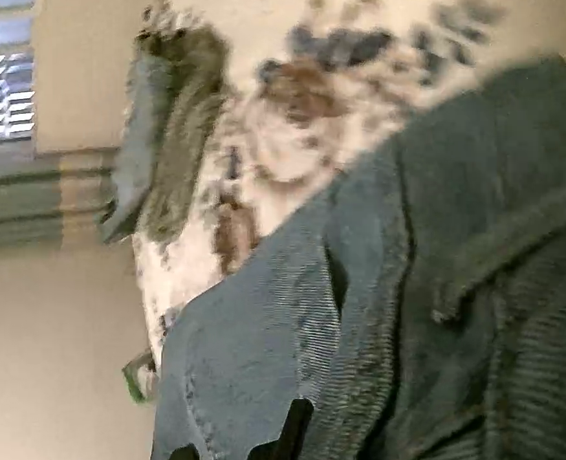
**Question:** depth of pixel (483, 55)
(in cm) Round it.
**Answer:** The depth is 20 cm.

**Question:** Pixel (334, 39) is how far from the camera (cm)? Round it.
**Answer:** About 35 cm from the camera.

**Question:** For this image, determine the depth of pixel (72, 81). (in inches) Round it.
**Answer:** Estimated at 59 in.

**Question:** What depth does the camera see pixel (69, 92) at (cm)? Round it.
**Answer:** Maybe 153 cm.

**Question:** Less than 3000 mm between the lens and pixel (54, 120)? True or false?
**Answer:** true

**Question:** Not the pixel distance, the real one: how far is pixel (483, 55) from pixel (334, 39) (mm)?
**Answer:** About 178 mm.

